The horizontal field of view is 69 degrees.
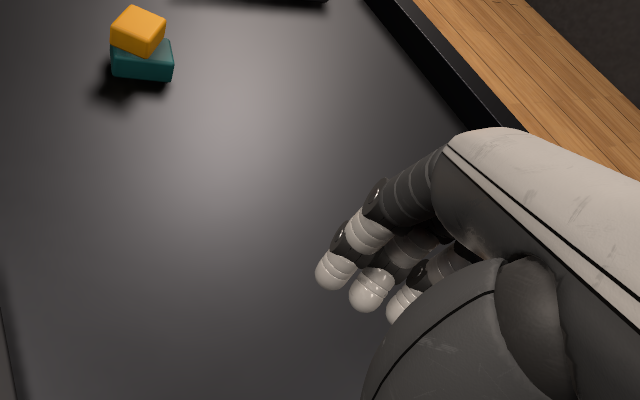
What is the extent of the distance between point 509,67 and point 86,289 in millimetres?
3427

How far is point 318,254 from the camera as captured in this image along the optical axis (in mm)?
443

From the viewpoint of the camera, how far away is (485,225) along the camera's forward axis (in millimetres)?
122

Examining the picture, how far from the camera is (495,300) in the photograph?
99mm

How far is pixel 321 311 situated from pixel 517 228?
0.315 m

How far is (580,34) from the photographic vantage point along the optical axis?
13.255 ft

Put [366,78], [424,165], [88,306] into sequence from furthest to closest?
[366,78] > [88,306] > [424,165]

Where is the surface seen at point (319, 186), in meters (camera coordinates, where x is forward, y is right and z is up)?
(0.499, -0.001, 0.015)

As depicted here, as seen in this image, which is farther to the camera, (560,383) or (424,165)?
(424,165)

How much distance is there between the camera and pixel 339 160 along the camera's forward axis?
1.765 feet

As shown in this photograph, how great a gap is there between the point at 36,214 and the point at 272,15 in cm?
45.0

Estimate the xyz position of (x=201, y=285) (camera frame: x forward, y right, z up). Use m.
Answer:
(0.377, -0.097, -0.070)

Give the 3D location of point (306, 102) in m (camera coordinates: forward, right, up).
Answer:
(0.581, -0.017, 0.123)

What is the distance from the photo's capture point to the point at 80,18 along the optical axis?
0.512 m

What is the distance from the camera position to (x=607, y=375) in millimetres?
76

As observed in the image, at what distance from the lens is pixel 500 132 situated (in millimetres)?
151

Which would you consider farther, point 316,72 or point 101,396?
point 316,72

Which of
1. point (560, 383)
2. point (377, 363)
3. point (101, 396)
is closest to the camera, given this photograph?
point (560, 383)

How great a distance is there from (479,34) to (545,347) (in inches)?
146.59

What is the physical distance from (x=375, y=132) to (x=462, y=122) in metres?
0.179

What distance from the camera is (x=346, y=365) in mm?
384

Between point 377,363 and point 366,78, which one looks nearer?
point 377,363

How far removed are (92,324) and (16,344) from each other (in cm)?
4.5
